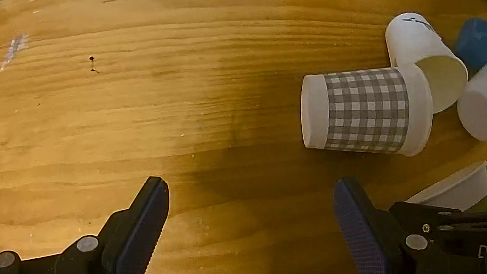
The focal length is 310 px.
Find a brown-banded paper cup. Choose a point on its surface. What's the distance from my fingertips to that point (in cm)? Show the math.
Where the fingertips would meet: at (248, 183), depth ≈ 13.1 cm
Brown-banded paper cup: at (365, 110), depth ≈ 18.4 cm
Ahead = object depth - fingertip depth = 18.4 - 13.1 = 5.3 cm
Right of the fingertips ≈ 7.4 cm
Down from the fingertips ≈ -3.0 cm
Distance = sqrt(ahead^2 + right^2 + down^2) = sqrt(5.3^2 + 7.4^2 + (-3.0)^2) = 9.6 cm
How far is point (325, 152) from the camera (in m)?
0.225
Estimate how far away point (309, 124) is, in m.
0.192
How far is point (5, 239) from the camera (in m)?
0.155
